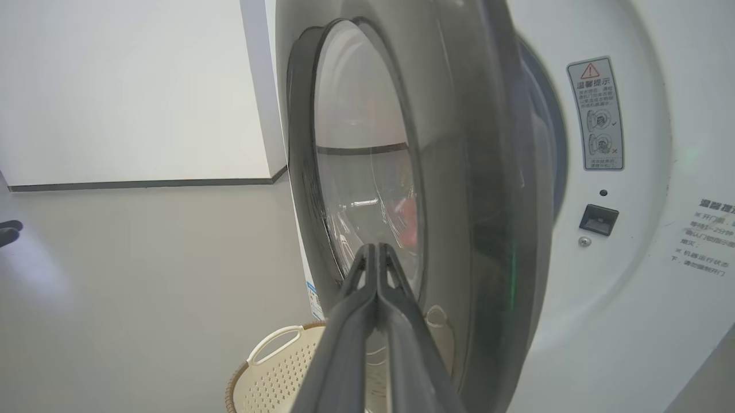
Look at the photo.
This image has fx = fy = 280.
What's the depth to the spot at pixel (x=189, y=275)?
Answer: About 82.4 cm from the camera.
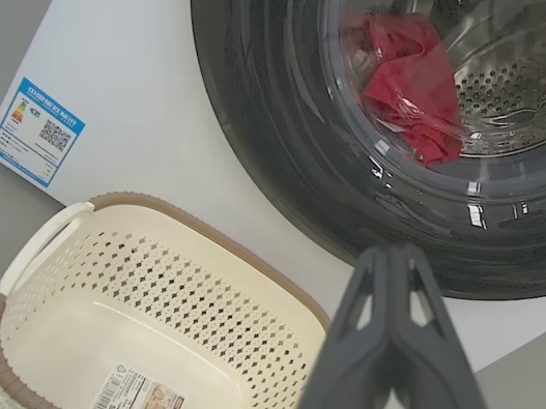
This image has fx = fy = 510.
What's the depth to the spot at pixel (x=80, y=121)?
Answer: About 49.7 cm from the camera.
